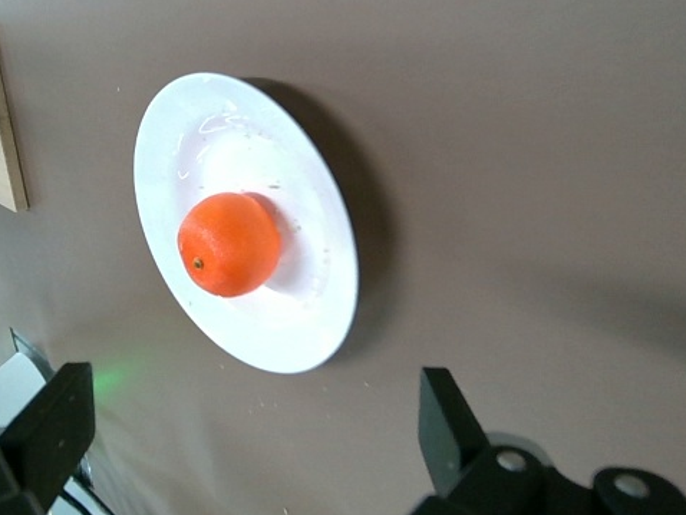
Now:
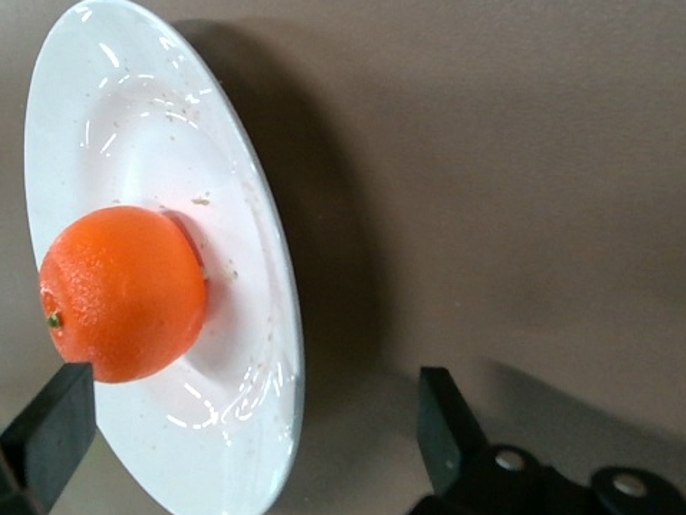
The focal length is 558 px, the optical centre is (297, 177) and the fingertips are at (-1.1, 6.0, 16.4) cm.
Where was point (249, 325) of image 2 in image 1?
[309, 256]
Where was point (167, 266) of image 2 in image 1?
[261, 226]
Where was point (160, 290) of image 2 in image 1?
[260, 241]
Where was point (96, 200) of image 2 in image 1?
[190, 188]
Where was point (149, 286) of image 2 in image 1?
[255, 239]
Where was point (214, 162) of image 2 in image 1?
[283, 164]
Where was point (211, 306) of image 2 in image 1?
[282, 248]
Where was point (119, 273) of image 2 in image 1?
[239, 233]
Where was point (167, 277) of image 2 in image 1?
[262, 233]
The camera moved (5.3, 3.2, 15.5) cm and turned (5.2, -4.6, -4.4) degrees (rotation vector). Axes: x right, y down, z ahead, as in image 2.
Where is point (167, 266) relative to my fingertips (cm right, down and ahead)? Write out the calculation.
In image 1: (261, 226)
Lens distortion: small
Without the rotation = (261, 226) rotated by (-5.2, 4.6, 4.4) degrees = (300, 276)
Disparity in x = 300 - 167 = 133 px
Pixels from centre = 300 - 297 = 3 px
Depth = (focal length * move right - pixels from centre * move ahead) / disparity = (558 * 5.3 - 3 * 15.5) / 133 = (2957.4 - 46.5) / 133 = 2910.9 / 133 = 21.9 cm
Right of the camera = (x - centre x) * depth / focal length = (167 - 297) * 21.9 / 558 = -5.1 cm
Down from the camera = (y - centre y) * depth / focal length = (266 - 177) * 21.9 / 558 = 3.5 cm
From the fingertips = (right, down, depth) - fingertips = (-5.1, 3.5, 21.9) - (-1.1, 6.0, 16.4) = (-4.0, -2.5, 5.5) cm
Between the fingers? no
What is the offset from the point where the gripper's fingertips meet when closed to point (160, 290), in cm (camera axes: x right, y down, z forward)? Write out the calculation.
In image 1: (260, 241)
Lens distortion: small
Without the rotation = (260, 241) rotated by (-5.2, 4.6, 4.4) degrees = (298, 291)
Disparity in x = 298 - 160 = 138 px
Pixels from centre = 298 - 297 = 1 px
Depth = (focal length * move right - pixels from centre * move ahead) / disparity = (558 * 5.3 - 1 * 15.5) / 138 = (2957.4 - 15.5) / 138 = 2941.9 / 138 = 21.3 cm
Right of the camera = (x - centre x) * depth / focal length = (160 - 297) * 21.3 / 558 = -5.2 cm
Down from the camera = (y - centre y) * depth / focal length = (290 - 177) * 21.3 / 558 = 4.3 cm
From the fingertips = (right, down, depth) - fingertips = (-5.2, 4.3, 21.3) - (-1.1, 6.0, 16.4) = (-4.1, -1.7, 4.9) cm
Between the fingers? no
